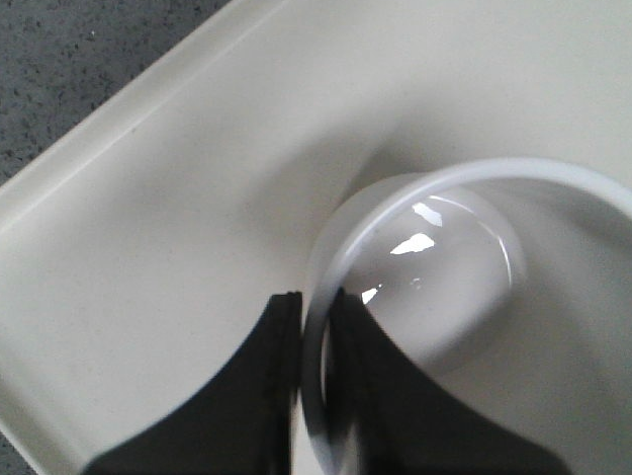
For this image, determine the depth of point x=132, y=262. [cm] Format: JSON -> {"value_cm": 19.5}
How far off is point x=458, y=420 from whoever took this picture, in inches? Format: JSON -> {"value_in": 2.7}
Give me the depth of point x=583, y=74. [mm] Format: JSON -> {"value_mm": 199}
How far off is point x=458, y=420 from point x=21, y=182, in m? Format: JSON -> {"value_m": 0.177}
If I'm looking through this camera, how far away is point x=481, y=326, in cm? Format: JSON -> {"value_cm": 18.8}
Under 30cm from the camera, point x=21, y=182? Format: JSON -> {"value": true}
